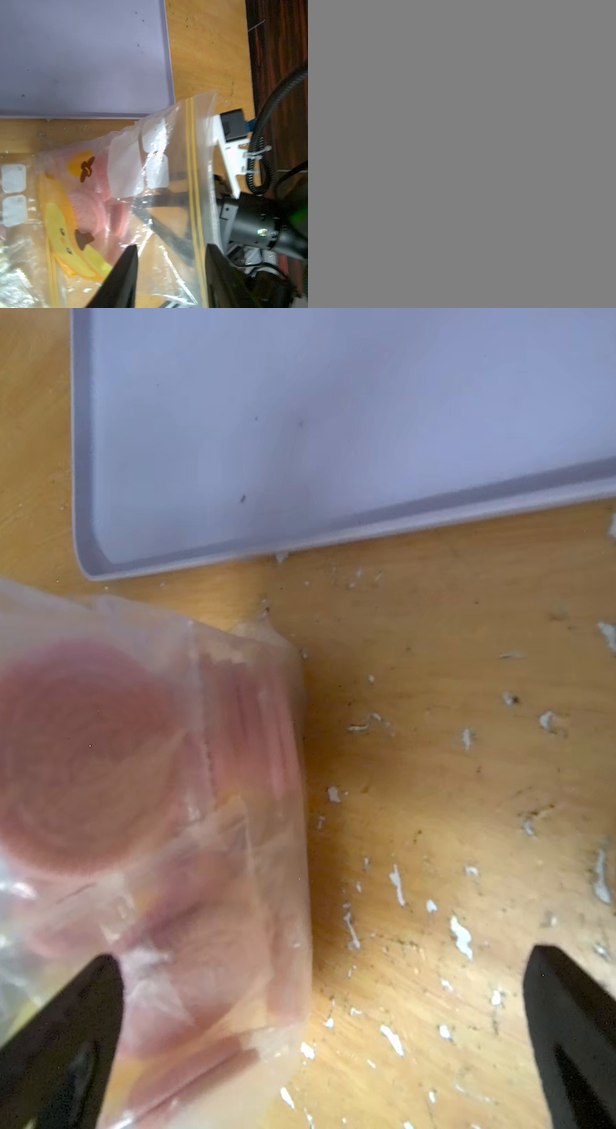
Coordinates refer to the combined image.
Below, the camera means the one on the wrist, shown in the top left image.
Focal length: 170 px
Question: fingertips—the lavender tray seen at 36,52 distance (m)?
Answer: 0.25 m

